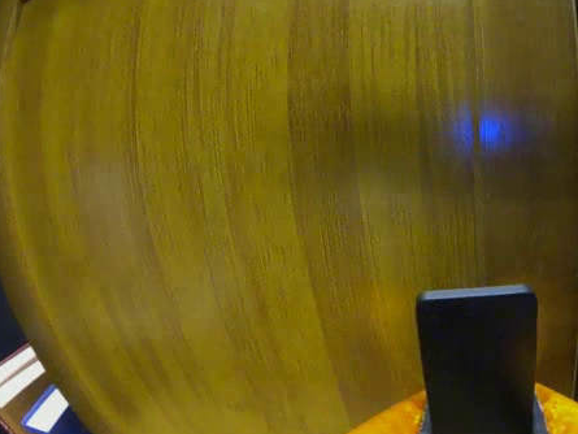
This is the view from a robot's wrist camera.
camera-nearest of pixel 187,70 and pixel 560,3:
Pixel 560,3.
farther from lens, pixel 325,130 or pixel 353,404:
Pixel 353,404.
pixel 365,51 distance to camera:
11.2 cm.
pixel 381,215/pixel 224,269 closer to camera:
Pixel 381,215.
